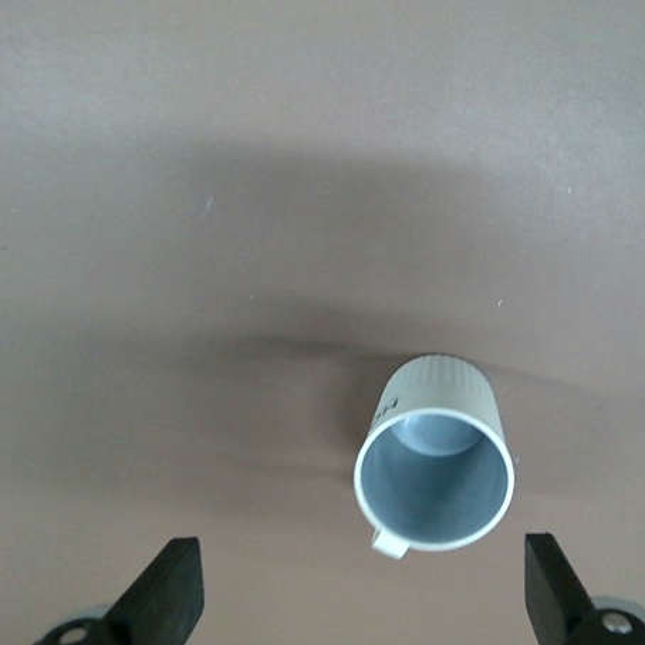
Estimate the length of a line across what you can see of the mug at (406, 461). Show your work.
Actual span ≈ 8.3 cm
Endpoints: (354, 477), (503, 434)
Apparent span = √((503 − 354)² + (477 − 434)²) = 155 px
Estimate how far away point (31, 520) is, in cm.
44.0
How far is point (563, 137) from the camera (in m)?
0.32
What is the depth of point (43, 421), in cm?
41.0
